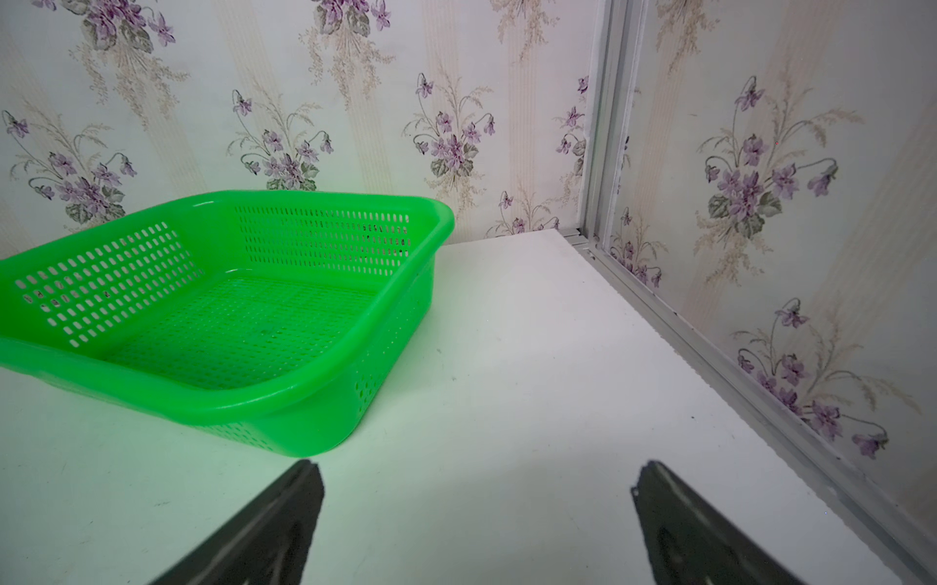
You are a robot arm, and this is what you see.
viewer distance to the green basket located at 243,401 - 15.0 cm
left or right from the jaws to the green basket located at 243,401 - Left
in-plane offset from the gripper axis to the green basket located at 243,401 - Left: 10.6 cm / down: 2.2 cm
